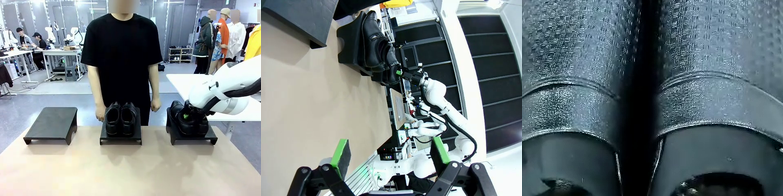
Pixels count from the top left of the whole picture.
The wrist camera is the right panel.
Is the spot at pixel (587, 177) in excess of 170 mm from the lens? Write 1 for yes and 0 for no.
0

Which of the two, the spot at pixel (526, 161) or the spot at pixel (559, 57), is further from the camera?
Of the spot at pixel (526, 161) and the spot at pixel (559, 57), the one sitting further away is the spot at pixel (559, 57).

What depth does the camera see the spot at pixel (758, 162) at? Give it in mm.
The camera sees the spot at pixel (758, 162) at a depth of 123 mm.

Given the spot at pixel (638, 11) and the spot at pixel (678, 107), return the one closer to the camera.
Looking at the spot at pixel (638, 11) and the spot at pixel (678, 107), the camera sits closer to the spot at pixel (678, 107).

